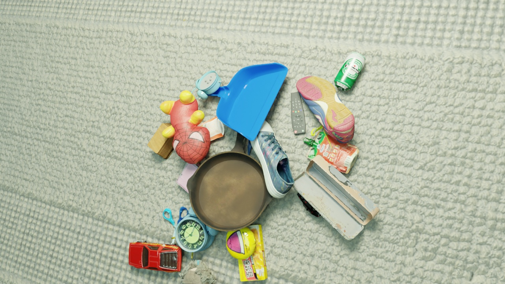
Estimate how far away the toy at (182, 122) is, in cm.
108.5
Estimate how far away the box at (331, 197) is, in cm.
95.0
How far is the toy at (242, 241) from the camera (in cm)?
101.5
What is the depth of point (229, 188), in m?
1.028
